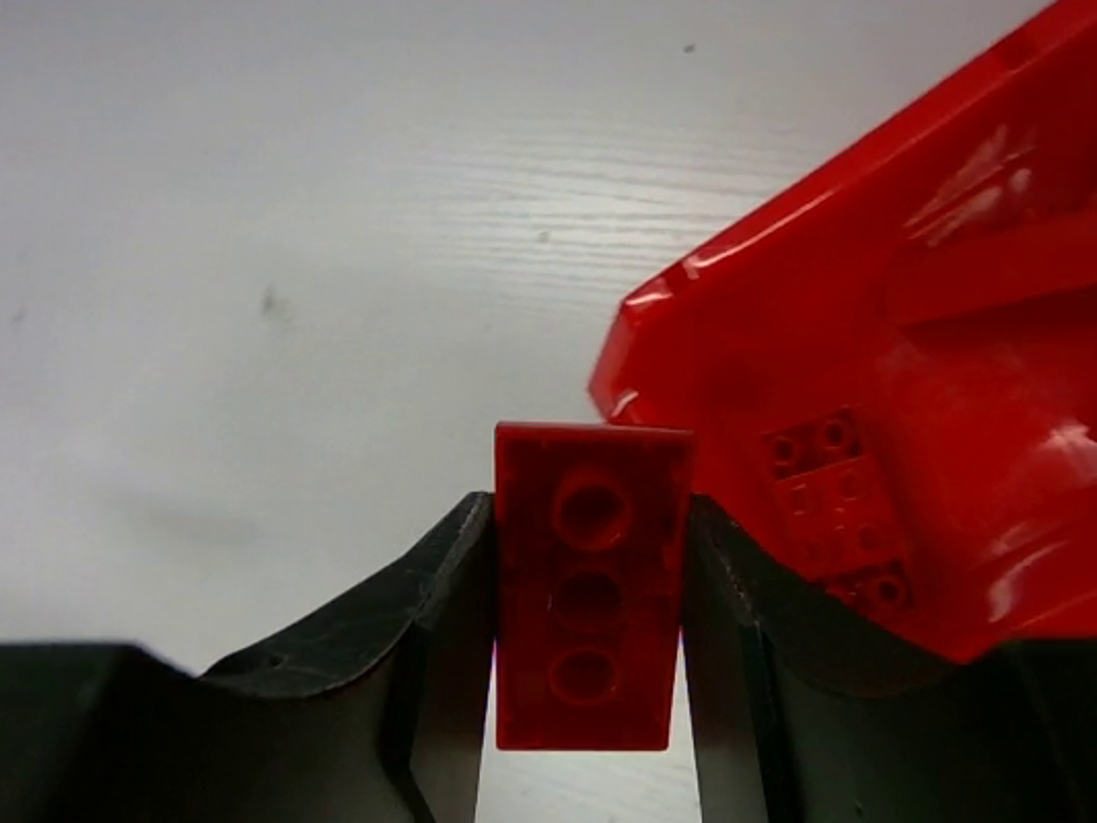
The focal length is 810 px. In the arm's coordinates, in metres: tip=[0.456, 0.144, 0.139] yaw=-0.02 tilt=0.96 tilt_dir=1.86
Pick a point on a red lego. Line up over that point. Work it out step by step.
Red lego: at (591, 498)
Spot straight below the gripper: (588, 511)
Error right in the image ≈ 0.008 m
Error up in the image ≈ 0.004 m
Image right, in the arm's axes = (cos(yaw), sin(yaw)) = (cos(-0.02), sin(-0.02)) = (1.000, -0.020)
Image up, in the arm's axes = (-sin(yaw), cos(yaw)) = (0.020, 1.000)
Move = error right × image right + error up × image up = 0.008 × (1.000, -0.020) + 0.004 × (0.020, 1.000) = (0.008, 0.004) m
New position = tip + move = (0.456, 0.144) + (0.008, 0.004) = (0.464, 0.148) m
Distance to move = √(0.008² + 0.004²) = 0.009 m
Lined up before moving (within 0.02 m)? 0.009 < 0.02, so yes
